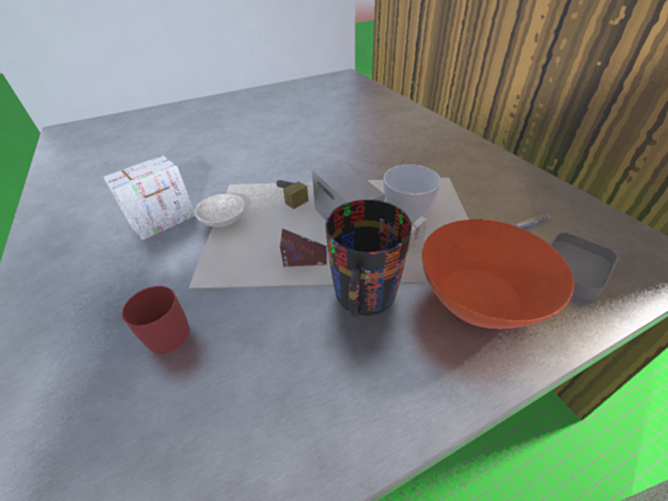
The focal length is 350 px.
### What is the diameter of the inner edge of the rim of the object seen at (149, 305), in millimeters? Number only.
54

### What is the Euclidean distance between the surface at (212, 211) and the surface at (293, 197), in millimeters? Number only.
143

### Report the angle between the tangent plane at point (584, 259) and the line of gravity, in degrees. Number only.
90

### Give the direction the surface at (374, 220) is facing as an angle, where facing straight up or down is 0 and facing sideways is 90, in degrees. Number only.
88

